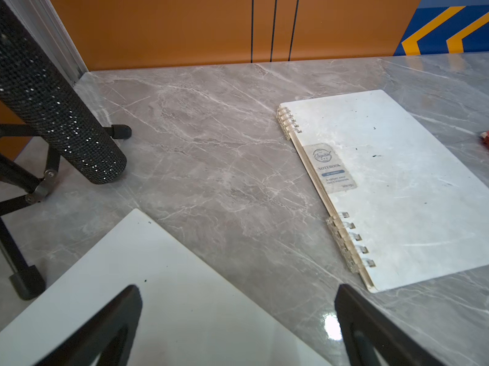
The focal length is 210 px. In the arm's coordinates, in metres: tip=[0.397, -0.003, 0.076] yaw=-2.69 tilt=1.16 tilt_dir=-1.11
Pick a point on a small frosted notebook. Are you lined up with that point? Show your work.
Small frosted notebook: pixel (420, 224)
Spot straight below the gripper: (240, 315)
Error right in the picture ≈ 0.157 m
Error up in the picture ≈ 0.064 m
Picture right, in the arm's axes = (cos(yaw), sin(yaw)) = (cos(-2.69), sin(-2.69)) = (-0.900, -0.436)
Picture up, in the arm's axes = (-sin(yaw), cos(yaw)) = (0.436, -0.900)
Move = error right · picture right + error up · picture up = 0.157 · (-0.900, -0.436) + 0.064 · (0.436, -0.900) = (-0.113, -0.126) m
Goal = tip + move = (0.397, -0.003) + (-0.113, -0.126) = (0.284, -0.129) m
Distance to move = √((-0.113)² + (-0.126)²) = 0.169 m
Lined up (within 0.02 m)? 0.169 ≥ 0.02, so no
